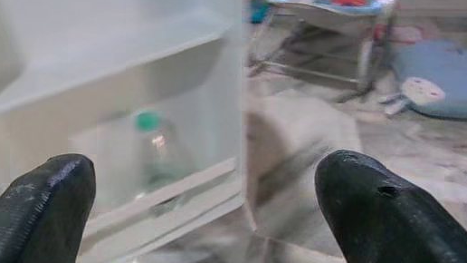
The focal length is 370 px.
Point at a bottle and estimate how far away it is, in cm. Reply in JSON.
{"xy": [164, 163], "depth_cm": 63.7}
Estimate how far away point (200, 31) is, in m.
0.48
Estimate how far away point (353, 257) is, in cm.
8.4
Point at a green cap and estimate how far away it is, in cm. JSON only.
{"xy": [146, 120], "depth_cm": 55.4}
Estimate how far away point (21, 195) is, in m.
0.07
